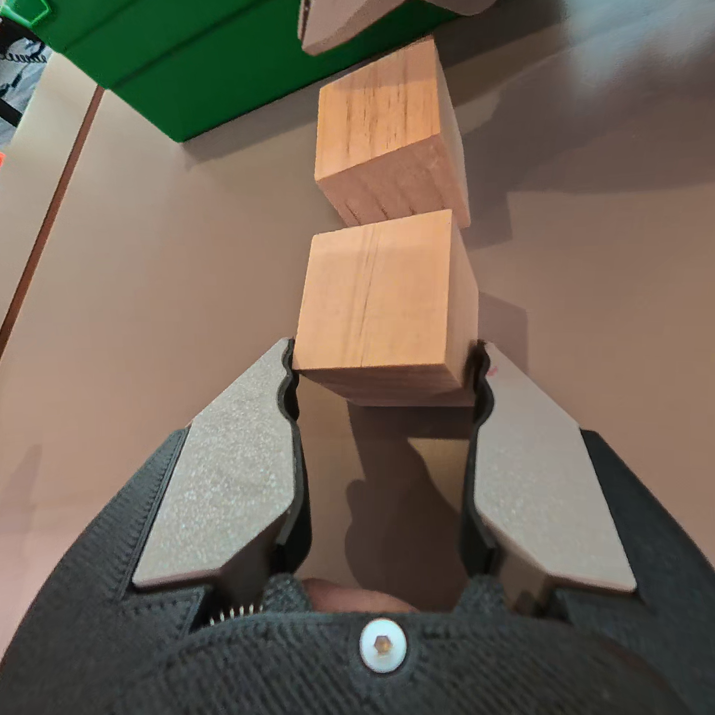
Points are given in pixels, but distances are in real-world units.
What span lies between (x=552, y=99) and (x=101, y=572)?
23.0cm

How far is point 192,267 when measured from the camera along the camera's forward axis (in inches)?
10.20

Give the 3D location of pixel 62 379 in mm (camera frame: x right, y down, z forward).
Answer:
(-202, 17, 283)

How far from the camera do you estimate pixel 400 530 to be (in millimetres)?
142

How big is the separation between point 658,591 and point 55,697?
84 millimetres

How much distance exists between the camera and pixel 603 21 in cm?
17.8

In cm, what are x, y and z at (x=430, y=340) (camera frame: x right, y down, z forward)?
(2.1, -0.4, 10.8)

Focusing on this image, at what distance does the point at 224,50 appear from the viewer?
0.25 m

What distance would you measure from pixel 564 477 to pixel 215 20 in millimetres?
290

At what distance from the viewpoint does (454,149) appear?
155 millimetres

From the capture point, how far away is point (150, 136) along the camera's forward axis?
13.69 inches

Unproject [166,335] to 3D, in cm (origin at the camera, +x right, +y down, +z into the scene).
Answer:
(-11.5, -1.2, 24.8)

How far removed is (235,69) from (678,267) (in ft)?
0.89

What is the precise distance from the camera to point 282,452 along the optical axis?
8.4 cm

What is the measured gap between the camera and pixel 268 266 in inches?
8.93

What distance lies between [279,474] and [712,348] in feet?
0.45

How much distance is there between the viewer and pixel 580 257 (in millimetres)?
146

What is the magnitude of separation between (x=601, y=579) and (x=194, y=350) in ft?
0.73
